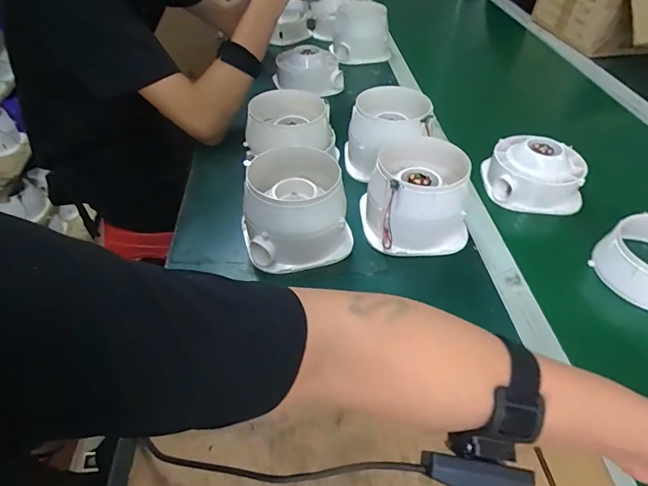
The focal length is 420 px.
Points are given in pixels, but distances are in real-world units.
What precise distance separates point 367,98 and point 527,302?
1.229 ft

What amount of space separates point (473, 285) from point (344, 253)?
0.535 ft

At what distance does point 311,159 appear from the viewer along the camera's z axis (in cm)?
54.1

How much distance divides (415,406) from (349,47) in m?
0.890

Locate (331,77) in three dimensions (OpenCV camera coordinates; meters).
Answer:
(0.015, -0.335, 0.843)

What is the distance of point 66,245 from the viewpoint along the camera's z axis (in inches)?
7.77

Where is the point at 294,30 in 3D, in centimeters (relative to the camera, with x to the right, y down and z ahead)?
(-7.5, -54.8, 107.2)

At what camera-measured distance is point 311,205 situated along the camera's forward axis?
46.8cm

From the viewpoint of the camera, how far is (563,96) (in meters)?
1.177

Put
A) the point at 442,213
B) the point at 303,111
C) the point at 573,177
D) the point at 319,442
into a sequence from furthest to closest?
the point at 303,111 > the point at 573,177 > the point at 442,213 > the point at 319,442

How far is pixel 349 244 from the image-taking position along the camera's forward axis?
53.1 cm

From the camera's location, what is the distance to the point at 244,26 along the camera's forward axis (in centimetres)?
64.6

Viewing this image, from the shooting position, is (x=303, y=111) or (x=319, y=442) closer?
(x=319, y=442)

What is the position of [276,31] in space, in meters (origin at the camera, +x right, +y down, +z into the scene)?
(-0.122, -0.547, 1.077)

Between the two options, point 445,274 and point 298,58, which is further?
point 298,58

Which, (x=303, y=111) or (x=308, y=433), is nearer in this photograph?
(x=308, y=433)

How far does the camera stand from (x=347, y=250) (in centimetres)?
53.2

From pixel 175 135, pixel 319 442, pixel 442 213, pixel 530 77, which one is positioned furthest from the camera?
pixel 530 77

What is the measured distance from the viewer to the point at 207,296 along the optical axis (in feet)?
0.758

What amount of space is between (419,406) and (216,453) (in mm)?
189

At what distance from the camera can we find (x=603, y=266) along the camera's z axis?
511 millimetres

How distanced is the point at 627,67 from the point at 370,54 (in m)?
0.600

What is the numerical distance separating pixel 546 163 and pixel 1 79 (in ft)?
5.740
